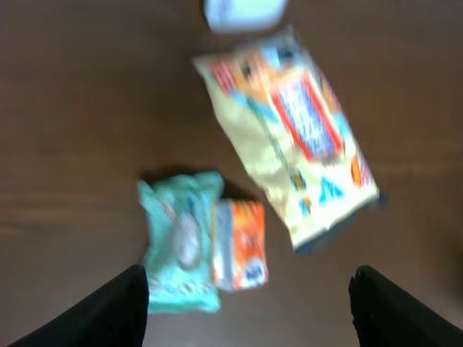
the teal packet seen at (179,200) distance (gripper tips): 7.3 in
